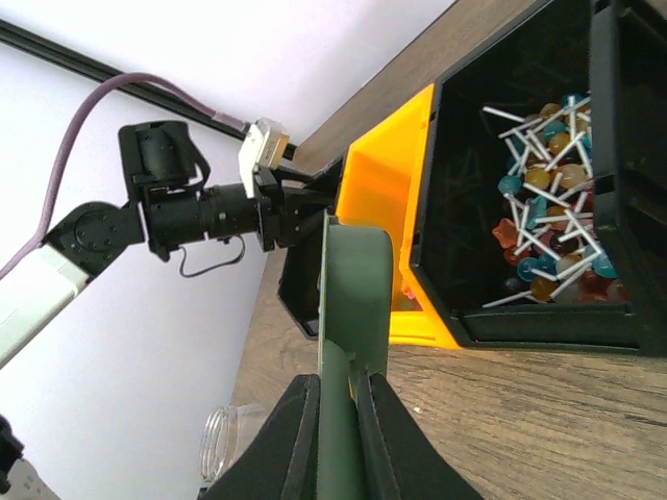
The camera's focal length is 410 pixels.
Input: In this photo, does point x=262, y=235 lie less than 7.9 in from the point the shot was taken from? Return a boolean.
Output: false
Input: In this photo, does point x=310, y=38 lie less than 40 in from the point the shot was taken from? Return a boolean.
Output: true
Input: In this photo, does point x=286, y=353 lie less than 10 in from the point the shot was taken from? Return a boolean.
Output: false
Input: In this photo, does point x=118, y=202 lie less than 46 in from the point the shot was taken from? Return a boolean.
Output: true
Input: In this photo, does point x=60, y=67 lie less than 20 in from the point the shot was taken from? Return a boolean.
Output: false
